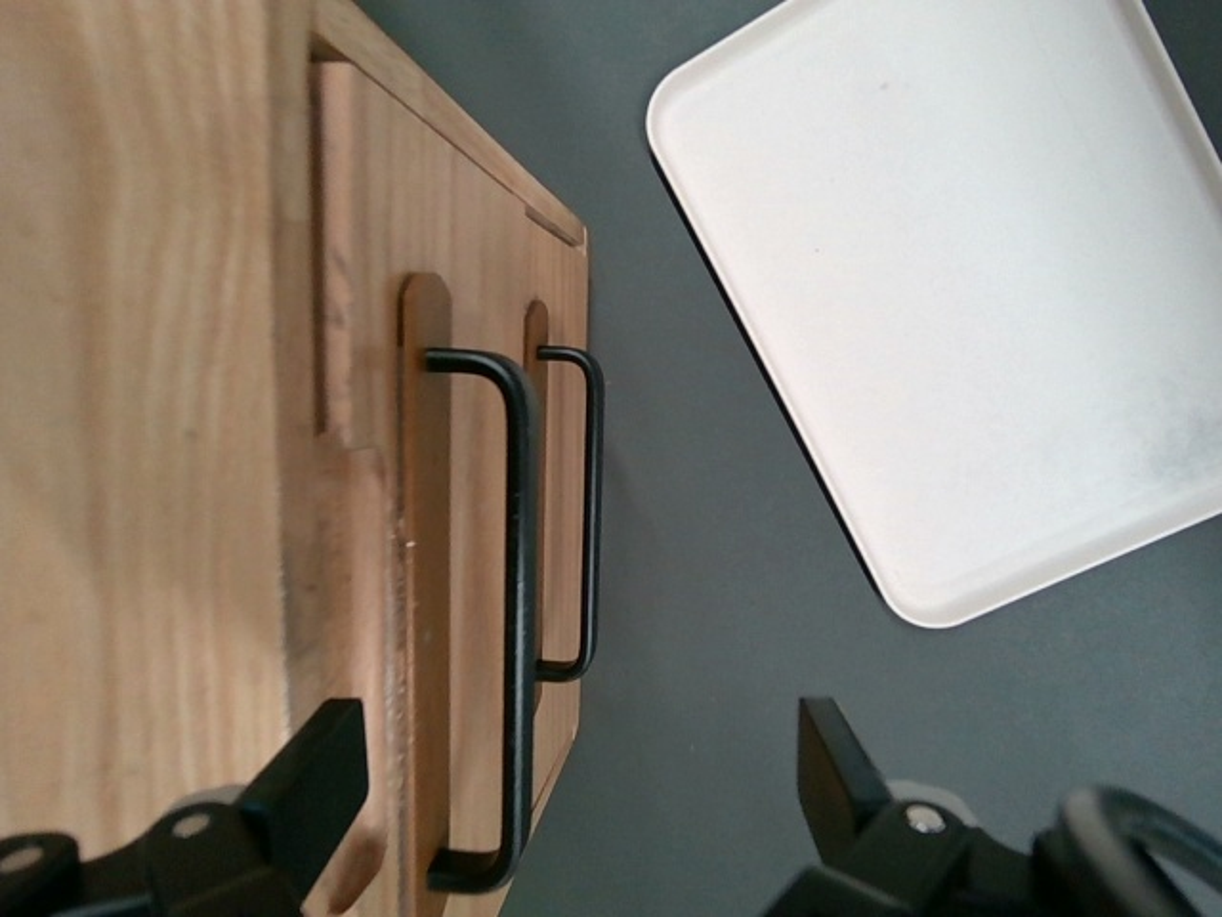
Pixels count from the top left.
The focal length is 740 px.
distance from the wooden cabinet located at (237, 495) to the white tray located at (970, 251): 421 millimeters
